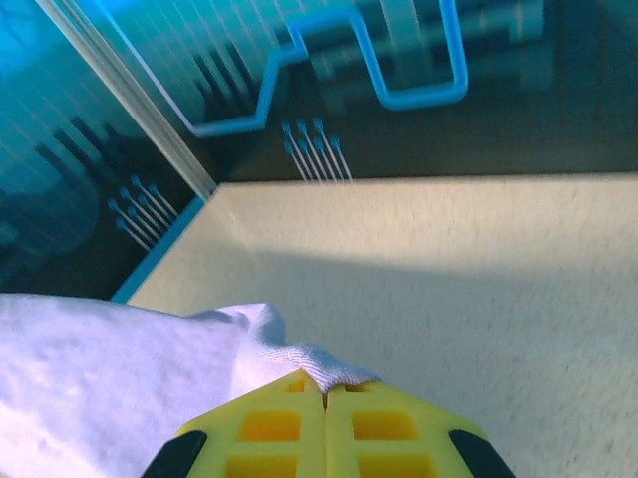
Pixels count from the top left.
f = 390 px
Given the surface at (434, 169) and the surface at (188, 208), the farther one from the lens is the surface at (188, 208).
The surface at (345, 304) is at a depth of 55.0 centimetres.
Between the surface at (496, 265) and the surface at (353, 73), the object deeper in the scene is the surface at (353, 73).
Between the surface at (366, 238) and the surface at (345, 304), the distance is 12.2 centimetres.
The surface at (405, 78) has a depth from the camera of 53.5 centimetres.
